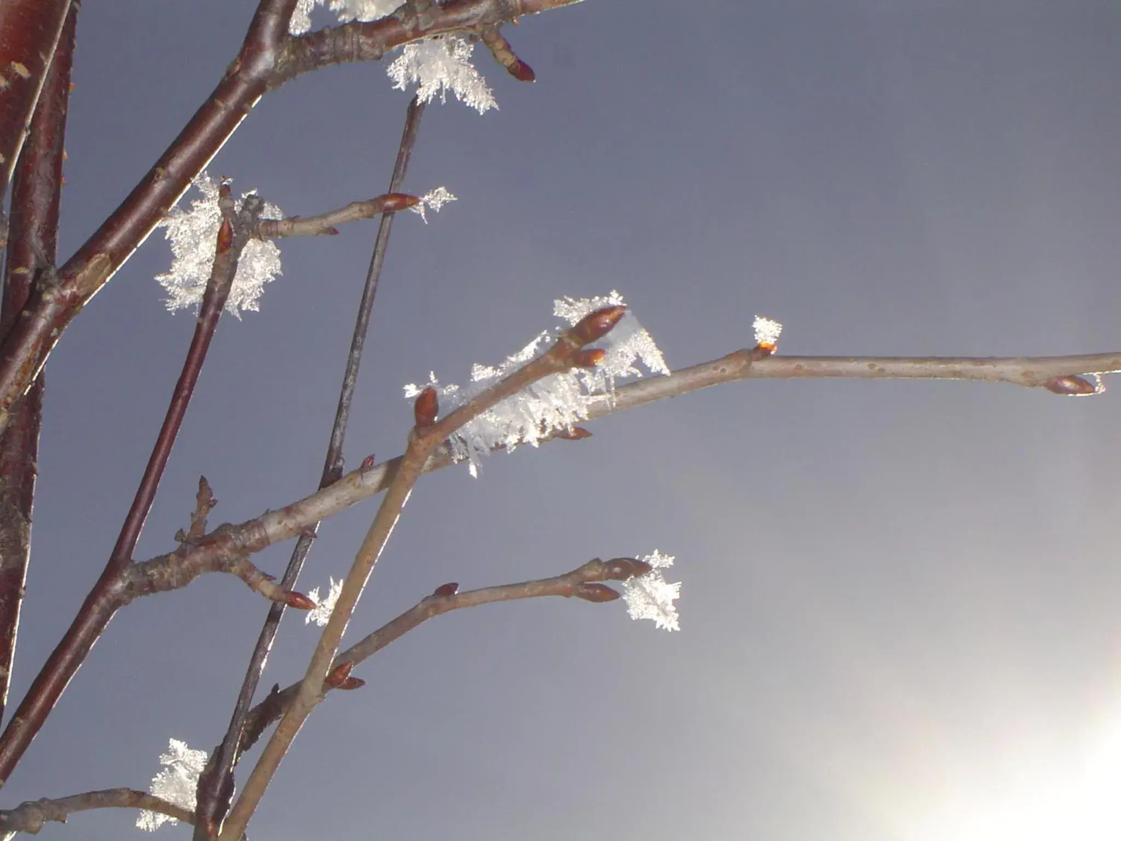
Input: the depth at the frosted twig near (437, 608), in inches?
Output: 8.1 in
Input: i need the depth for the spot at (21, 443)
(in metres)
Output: 0.208 m
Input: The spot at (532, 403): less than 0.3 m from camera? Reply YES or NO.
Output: YES
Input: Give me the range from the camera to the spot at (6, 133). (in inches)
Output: 6.4 in
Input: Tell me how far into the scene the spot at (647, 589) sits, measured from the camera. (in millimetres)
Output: 213 mm
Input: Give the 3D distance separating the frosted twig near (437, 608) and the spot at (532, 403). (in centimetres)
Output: 5.0 cm
